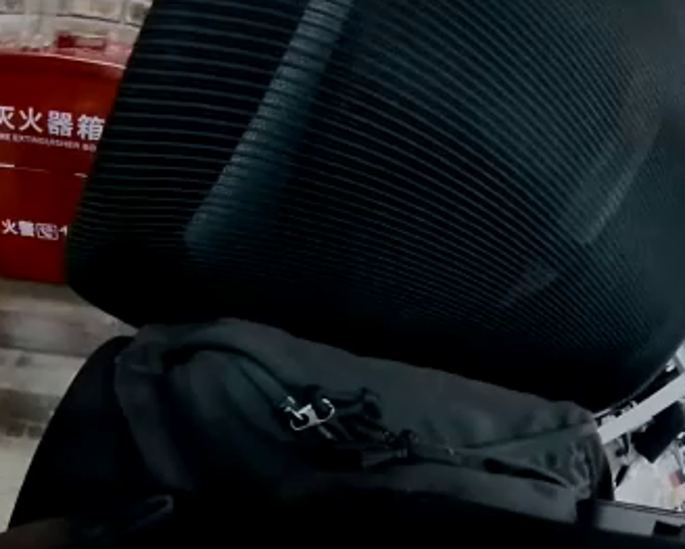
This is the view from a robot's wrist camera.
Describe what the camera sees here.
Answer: A black mesh panel that looks like a chair back fills most of the upper frame, with a dark fabric bag or similar item with zips and a metal clip below it. On the left is a red fire extinguisher box with white Chinese lettering, near a pale wall and floor. Some white and dark clutter shows at the lower right edge.
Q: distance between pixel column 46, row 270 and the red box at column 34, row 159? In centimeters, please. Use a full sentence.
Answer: Between pixel column 46, row 270 and the red box at column 34, row 159, the distance is 27.5 centimetres.
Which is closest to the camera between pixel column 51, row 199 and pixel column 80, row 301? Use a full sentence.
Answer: Of pixel column 51, row 199 and pixel column 80, row 301, nearest the camera position is pixel column 51, row 199.
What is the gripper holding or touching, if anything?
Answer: Can't tell, no gripper clearly visible
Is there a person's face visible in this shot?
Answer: No, there's no face in view.
